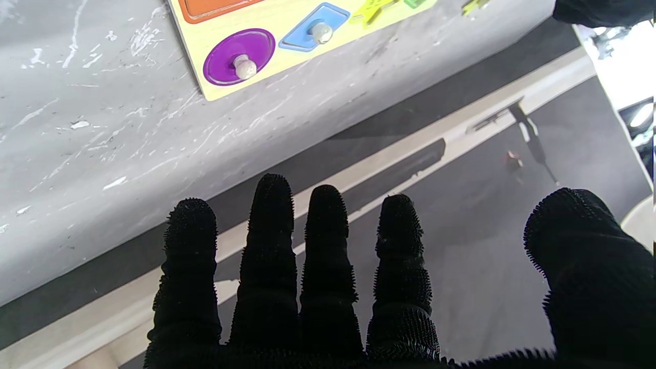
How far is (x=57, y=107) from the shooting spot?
0.14 m

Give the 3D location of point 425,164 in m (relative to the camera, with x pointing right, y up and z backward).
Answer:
(0.229, 0.052, -0.635)

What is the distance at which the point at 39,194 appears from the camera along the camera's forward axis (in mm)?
192

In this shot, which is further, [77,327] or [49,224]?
[77,327]

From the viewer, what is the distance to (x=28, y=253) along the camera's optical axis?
0.27 m

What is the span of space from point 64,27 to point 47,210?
0.18 m

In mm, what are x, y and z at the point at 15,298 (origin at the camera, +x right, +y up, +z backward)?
(-402, -143, -355)

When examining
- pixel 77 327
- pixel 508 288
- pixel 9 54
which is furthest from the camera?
pixel 508 288

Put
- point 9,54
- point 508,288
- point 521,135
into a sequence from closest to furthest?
point 9,54 < point 508,288 < point 521,135

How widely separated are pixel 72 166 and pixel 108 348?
1.113 feet

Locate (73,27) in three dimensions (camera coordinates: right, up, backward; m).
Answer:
(-0.097, 0.062, -0.106)

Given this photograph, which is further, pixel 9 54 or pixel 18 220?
pixel 18 220

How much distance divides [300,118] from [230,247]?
253 millimetres

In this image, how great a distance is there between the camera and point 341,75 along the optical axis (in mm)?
310

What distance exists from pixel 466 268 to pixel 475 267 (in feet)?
0.09

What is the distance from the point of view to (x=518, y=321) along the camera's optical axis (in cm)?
65.4

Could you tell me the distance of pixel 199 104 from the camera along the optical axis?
0.20 metres

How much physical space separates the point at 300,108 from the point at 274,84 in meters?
0.09

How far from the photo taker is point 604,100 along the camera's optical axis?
852 mm

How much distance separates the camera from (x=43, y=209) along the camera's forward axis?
0.21 meters

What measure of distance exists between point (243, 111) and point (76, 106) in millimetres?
127

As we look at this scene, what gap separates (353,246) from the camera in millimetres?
566

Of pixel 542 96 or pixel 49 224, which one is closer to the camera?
pixel 49 224
